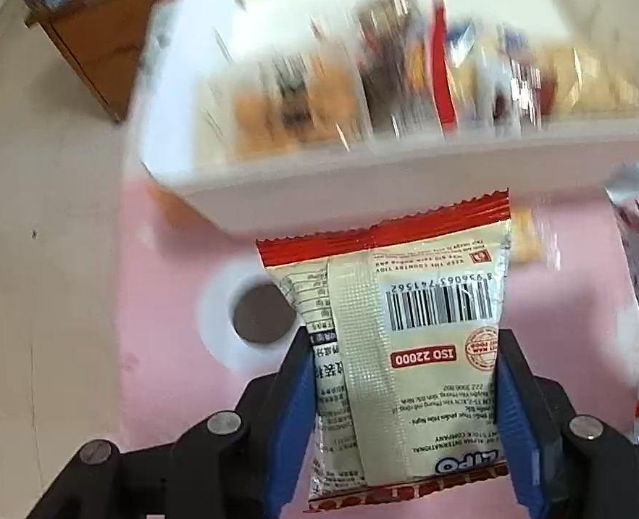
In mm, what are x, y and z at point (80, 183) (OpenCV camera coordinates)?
(-720, -208, 1173)

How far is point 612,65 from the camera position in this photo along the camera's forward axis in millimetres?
253

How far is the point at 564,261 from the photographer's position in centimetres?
23.8

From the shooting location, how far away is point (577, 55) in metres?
0.243

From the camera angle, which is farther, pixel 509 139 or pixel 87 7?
pixel 87 7

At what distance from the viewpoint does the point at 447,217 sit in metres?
0.113

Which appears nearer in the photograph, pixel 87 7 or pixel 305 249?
pixel 305 249

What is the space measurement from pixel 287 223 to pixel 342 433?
6.31 inches

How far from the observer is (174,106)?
0.764 feet

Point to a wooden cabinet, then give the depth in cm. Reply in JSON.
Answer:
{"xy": [112, 27], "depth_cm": 87.7}

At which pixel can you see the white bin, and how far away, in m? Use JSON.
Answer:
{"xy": [329, 180], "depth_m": 0.200}

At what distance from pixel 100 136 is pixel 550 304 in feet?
4.395

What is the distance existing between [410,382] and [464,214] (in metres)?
0.046

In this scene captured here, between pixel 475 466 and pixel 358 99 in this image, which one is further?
pixel 358 99

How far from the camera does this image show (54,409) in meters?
0.966

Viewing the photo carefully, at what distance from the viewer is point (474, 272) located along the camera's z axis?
0.108 meters

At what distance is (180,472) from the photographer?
0.225ft

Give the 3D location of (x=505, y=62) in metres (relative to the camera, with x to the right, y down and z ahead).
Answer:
(0.112, -0.123, 0.240)

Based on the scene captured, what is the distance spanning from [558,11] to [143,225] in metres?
0.376
